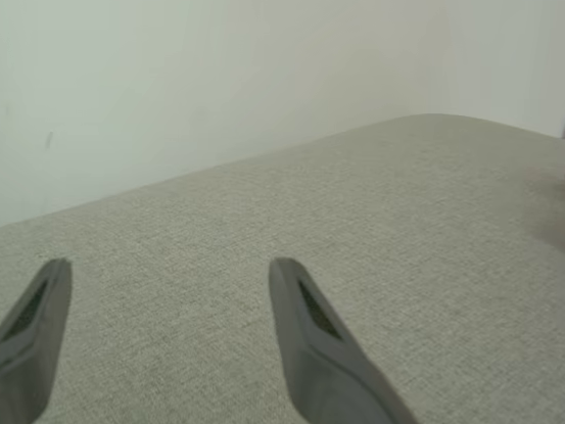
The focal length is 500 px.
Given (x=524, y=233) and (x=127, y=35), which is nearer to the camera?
(x=524, y=233)

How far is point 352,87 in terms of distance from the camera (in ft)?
2.245

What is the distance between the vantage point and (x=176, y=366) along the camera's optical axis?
190 millimetres

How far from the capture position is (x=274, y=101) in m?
0.615

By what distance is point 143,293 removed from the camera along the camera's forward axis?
233mm

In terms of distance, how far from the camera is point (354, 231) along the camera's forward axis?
329mm

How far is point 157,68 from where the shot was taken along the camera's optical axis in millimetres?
493

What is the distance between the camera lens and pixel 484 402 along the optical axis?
203mm

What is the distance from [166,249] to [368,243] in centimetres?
11.9

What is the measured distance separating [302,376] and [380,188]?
1.088 ft

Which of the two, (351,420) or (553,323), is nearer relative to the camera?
(351,420)

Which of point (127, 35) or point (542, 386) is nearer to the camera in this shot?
point (542, 386)

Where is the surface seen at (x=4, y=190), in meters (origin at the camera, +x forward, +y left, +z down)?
(0.420, 0.255, -0.021)

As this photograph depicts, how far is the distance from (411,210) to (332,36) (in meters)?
0.332

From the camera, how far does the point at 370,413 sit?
7.4 centimetres

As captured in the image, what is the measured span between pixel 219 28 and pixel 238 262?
1.097ft

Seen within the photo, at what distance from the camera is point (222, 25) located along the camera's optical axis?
52.3cm

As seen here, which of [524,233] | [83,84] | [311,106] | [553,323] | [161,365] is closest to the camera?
[161,365]

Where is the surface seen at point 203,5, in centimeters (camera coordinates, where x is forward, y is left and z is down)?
(50.1, 7.9, -20.8)

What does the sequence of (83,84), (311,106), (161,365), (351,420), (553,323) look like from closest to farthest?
(351,420) < (161,365) < (553,323) < (83,84) < (311,106)

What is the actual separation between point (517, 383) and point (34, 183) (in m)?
0.404

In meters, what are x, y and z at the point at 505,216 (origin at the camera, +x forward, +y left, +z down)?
(0.376, -0.145, 0.003)

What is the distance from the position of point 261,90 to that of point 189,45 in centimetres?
11.5
